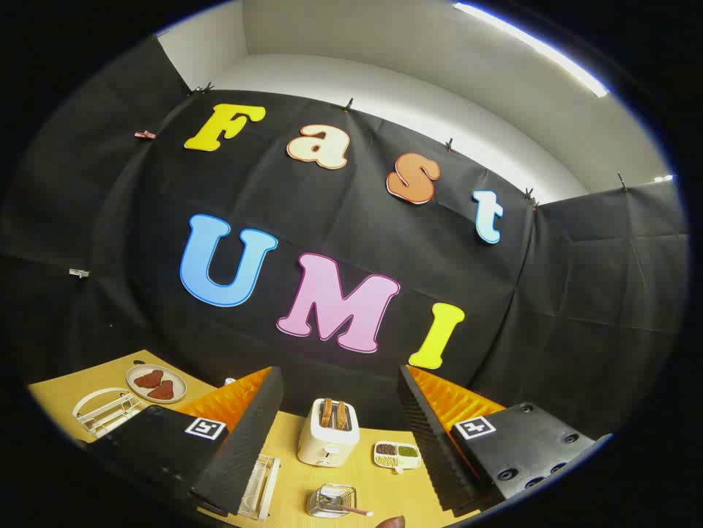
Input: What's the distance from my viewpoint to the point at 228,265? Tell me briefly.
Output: Estimated at 28.6 in.
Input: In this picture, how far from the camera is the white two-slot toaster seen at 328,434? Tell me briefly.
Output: 15.9 in, roughly.
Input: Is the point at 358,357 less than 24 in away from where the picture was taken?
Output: nope
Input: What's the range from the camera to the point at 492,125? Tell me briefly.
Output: Approximately 40.2 in.
